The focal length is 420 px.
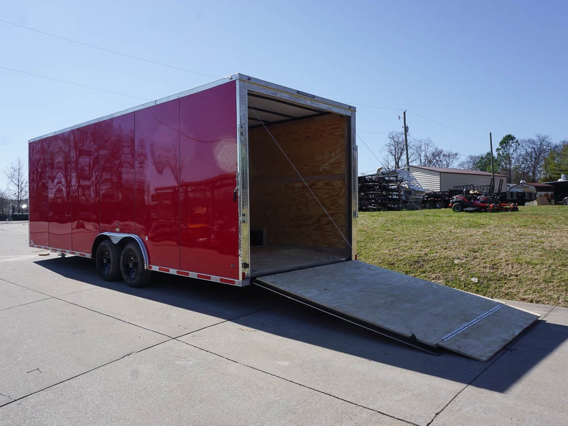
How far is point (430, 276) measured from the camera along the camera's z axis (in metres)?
8.49

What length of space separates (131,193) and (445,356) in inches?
236

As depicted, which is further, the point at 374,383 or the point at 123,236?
the point at 123,236

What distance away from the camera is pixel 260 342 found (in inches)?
201

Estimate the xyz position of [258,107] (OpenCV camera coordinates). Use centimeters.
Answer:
(-48, -199, 791)

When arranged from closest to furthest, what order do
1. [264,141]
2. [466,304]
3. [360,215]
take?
1. [466,304]
2. [264,141]
3. [360,215]

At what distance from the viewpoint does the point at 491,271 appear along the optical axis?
8094 mm

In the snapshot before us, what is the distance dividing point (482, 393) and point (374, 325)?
152cm

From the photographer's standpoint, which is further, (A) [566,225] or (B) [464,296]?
(A) [566,225]

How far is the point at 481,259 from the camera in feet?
28.4

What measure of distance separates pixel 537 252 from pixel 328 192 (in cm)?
444

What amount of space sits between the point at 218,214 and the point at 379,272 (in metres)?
2.86

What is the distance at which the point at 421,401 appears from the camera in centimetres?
353

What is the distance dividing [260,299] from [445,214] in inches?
485

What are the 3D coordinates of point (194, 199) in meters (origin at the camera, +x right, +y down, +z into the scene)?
(-1.41, -0.21, 6.65)

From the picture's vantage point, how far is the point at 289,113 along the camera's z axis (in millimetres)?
8383

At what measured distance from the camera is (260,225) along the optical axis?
10164 millimetres

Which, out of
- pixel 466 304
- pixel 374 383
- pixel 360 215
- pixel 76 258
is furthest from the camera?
pixel 360 215

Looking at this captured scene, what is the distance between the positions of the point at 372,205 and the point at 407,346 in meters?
20.8

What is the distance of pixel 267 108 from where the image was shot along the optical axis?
7.93m

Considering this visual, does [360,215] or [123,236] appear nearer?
[123,236]

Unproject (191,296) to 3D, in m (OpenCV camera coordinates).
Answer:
(-1.65, 1.49, 7.52)

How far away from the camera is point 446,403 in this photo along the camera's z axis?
3498 millimetres
